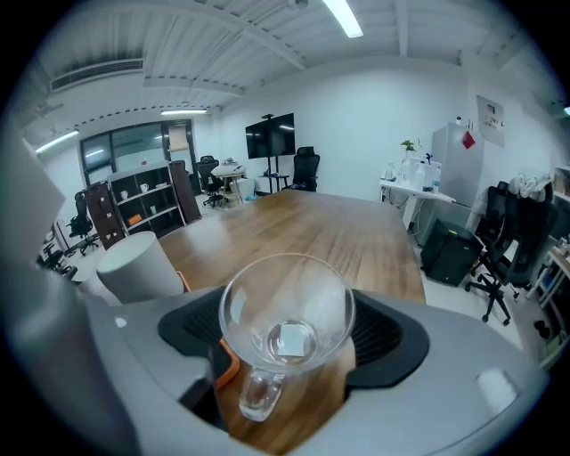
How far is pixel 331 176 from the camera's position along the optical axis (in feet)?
7.33

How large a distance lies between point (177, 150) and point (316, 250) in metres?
4.93

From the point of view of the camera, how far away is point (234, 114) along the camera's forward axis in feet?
9.82

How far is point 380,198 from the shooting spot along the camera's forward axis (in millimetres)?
1836

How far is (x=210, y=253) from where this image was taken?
0.27 meters

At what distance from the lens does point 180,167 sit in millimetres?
1414

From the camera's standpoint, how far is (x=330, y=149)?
2.06 meters

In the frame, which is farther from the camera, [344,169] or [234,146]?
[234,146]

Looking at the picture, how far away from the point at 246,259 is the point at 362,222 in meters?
0.34

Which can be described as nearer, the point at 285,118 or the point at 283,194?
the point at 283,194

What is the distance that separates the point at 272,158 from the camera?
2812 mm

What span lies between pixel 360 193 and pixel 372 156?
627mm

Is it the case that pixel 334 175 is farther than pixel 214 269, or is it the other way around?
pixel 334 175

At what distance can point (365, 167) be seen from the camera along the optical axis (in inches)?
72.69

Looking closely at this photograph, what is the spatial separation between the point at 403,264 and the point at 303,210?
13.51 inches

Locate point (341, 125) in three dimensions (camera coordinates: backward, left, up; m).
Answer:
(-1.801, -0.890, 1.625)

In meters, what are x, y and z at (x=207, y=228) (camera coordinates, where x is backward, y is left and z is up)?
(-0.377, 0.241, -0.010)

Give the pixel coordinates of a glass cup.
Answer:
[287,313]
